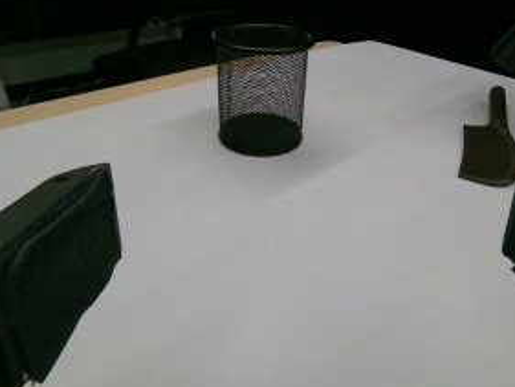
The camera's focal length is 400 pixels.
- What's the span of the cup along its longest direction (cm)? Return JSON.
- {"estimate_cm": 12.5}
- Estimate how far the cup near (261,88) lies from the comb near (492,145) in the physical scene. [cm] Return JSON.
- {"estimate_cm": 23.8}
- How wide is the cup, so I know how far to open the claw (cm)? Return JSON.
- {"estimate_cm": 7.6}
